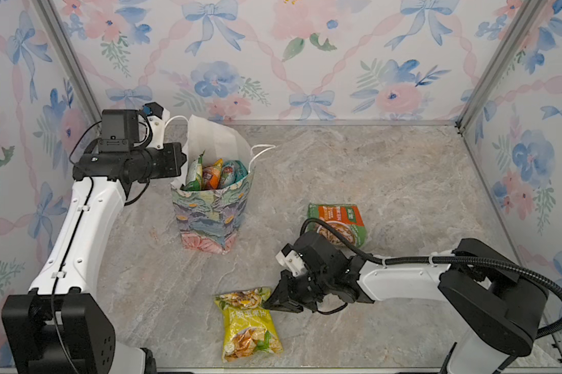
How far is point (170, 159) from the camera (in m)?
0.723
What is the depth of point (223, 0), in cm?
96.4
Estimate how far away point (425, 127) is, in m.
1.223
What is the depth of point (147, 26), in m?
1.012
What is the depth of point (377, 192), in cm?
106.8
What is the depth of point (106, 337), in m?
0.459
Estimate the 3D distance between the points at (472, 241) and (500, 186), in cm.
69.4
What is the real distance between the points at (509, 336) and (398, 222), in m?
0.555
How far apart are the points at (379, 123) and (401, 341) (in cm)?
68.2
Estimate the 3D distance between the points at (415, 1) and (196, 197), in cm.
73.4
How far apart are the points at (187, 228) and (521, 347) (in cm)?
64.6
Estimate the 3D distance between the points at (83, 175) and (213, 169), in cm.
38.1
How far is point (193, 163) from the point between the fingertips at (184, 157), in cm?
5.8
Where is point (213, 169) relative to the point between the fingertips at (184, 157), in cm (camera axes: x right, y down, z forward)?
5.3, 2.9, 7.4
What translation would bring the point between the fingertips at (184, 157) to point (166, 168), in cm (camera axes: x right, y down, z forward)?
-1.5, 2.4, -10.1
